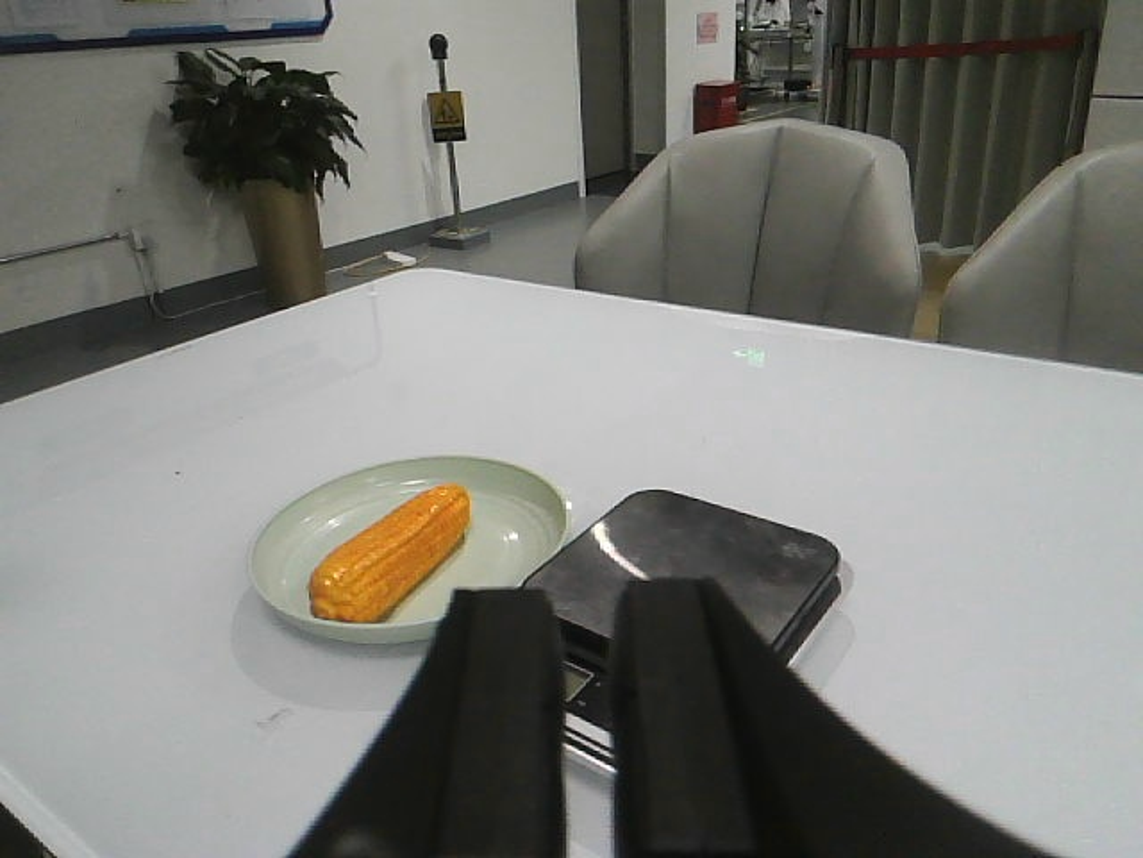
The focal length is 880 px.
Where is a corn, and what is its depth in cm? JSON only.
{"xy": [363, 580], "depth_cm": 48.4}
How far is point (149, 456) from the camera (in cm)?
73.6
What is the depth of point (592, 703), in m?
0.409
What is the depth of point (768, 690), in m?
0.084
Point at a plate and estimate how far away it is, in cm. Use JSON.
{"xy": [518, 526], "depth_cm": 58.6}
